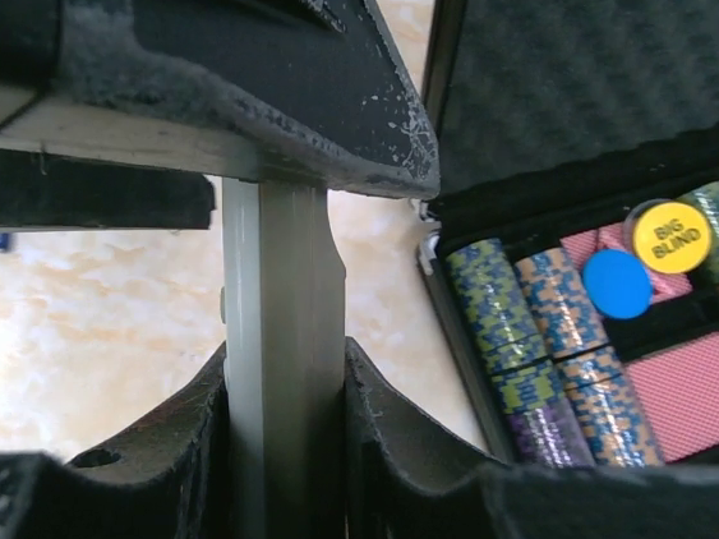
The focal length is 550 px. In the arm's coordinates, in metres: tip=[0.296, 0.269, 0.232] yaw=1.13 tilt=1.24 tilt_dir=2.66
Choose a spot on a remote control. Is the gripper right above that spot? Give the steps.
Remote control: at (277, 295)
Where the gripper would land: (293, 349)
Gap right in the image: about -0.008 m
Gap up in the image: about -0.006 m (measured parallel to the ground, though from here the point appears above the landing spot)
Image right, in the arm's axes = (cos(yaw), sin(yaw)) = (cos(1.13), sin(1.13)) = (0.427, 0.904)
Image up, in the arm's axes = (-sin(yaw), cos(yaw)) = (-0.904, 0.427)
Move = gap right * image right + gap up * image up = -0.008 * (0.427, 0.904) + (-0.006) * (-0.904, 0.427) = (0.002, -0.010) m
Goal = tip + move = (0.296, 0.269) + (0.002, -0.010) = (0.298, 0.259) m
Length of the move = sqrt(0.002^2 + (-0.010)^2) = 0.010 m
Lined up (within 0.02 m)? 0.010 < 0.02, so yes
